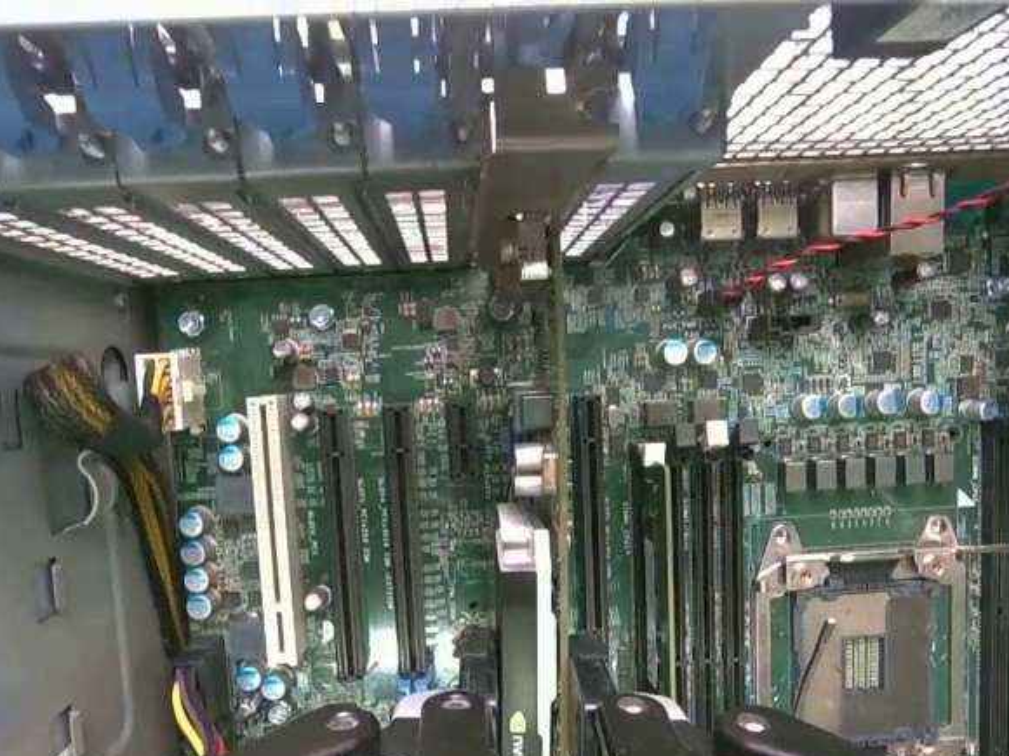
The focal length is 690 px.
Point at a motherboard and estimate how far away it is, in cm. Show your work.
Position in the image: (775, 438)
Endpoints: (176, 487), (981, 496)
Size in the image = sqrt((981 - 176)**2 + (496 - 487)**2) = 805 px
Real size ~ 27.6 cm
Depth = focal length * real size / size in the image = 690 * 27.6 / 805 = 23.7 cm
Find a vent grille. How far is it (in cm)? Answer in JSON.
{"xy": [975, 94], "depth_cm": 14.9}
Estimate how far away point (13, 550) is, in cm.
15.5
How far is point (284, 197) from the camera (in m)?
0.127
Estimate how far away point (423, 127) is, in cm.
11.2
